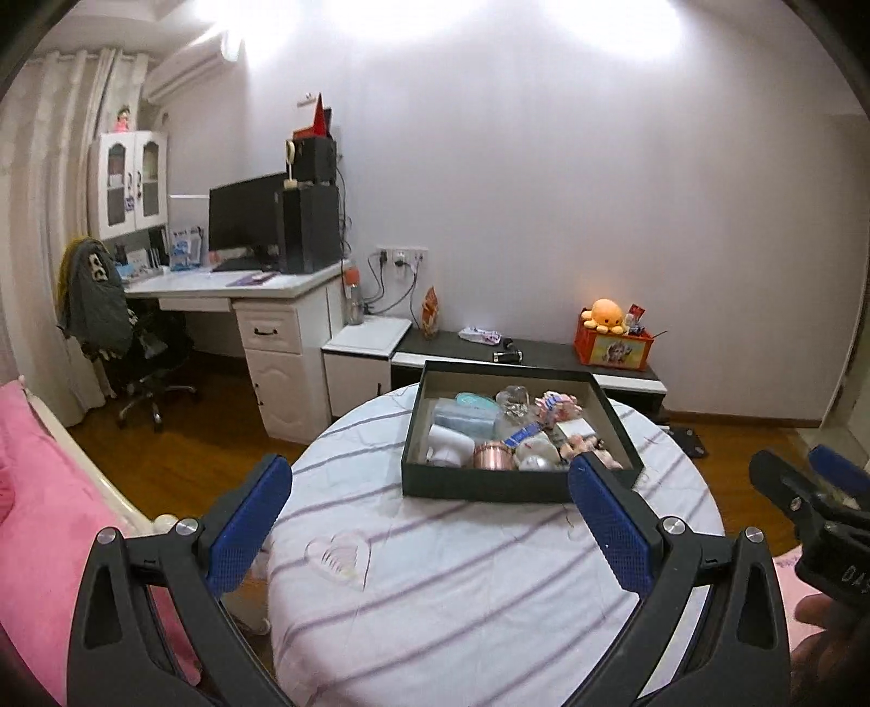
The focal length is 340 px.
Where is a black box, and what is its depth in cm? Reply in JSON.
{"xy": [315, 153], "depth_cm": 111.0}
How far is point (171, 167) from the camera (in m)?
1.483
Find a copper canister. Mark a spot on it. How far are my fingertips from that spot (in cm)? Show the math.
Where the fingertips would meet: at (425, 445), depth: about 13.1 cm
Copper canister: at (490, 455), depth: about 36.0 cm
Ahead = object depth - fingertip depth = 36.0 - 13.1 = 22.9 cm
Right of the fingertips: about 7.2 cm
Down from the fingertips: about 7.4 cm
Total distance = sqrt(ahead^2 + right^2 + down^2) = sqrt(22.9^2 + 7.2^2 + 7.4^2) = 25.1 cm
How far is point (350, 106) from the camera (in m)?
1.224
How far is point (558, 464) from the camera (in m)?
0.358
